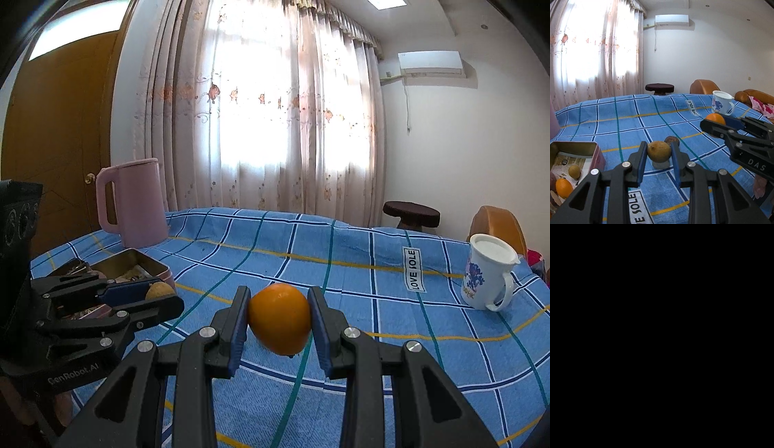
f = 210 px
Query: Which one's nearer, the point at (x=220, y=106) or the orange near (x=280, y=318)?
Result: Between the point at (x=220, y=106) and the orange near (x=280, y=318), the one closer to the camera is the orange near (x=280, y=318).
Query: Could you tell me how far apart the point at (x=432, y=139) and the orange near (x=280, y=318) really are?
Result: Taking depth into account, the point at (x=432, y=139) and the orange near (x=280, y=318) are 253.5 cm apart.
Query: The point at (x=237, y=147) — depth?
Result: The z-distance from the camera to the point at (x=237, y=147) is 117.9 cm.
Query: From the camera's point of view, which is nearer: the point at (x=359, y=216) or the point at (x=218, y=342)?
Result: Of the point at (x=218, y=342) and the point at (x=359, y=216), the one nearer the lens is the point at (x=218, y=342).
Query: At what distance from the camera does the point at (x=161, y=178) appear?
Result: The depth of the point at (x=161, y=178) is 92.0 cm.
